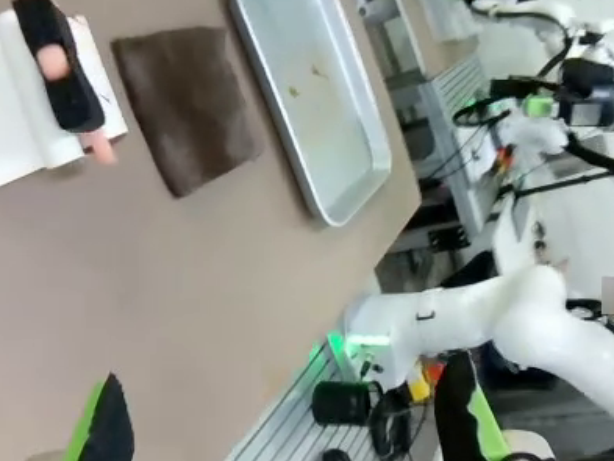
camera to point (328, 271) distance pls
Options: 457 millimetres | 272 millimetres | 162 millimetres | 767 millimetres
767 millimetres
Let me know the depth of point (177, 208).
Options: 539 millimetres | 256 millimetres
539 millimetres
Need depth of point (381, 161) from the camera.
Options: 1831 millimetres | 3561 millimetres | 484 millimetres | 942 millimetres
942 millimetres
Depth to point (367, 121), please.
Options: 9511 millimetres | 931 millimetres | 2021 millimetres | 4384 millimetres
931 millimetres
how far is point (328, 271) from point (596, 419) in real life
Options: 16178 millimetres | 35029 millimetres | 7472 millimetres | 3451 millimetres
3451 millimetres
